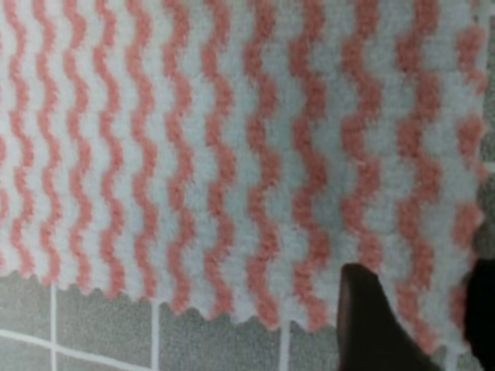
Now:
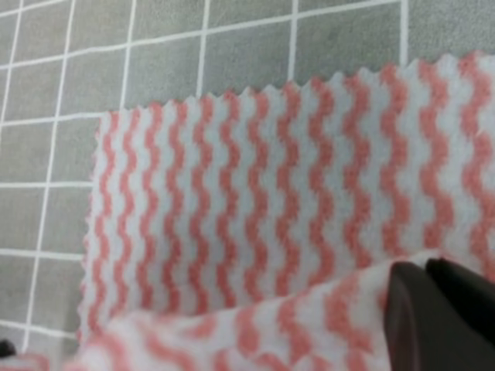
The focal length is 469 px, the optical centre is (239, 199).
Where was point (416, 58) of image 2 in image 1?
out of view
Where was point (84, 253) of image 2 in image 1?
out of view
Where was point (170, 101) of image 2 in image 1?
out of view
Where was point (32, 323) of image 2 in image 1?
out of view
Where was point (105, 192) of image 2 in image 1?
out of view
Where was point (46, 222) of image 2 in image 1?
out of view
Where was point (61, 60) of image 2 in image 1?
out of view
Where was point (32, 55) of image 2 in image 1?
out of view
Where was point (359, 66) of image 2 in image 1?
out of view
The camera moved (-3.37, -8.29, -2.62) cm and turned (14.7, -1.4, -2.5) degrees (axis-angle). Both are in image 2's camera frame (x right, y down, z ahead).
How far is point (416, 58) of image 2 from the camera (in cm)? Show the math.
In image 1: out of view, so can't triangulate
Depth by eye: about 18.8 cm
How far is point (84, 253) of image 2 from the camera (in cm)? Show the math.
In image 1: out of view, so can't triangulate
Depth by eye: about 24.5 cm
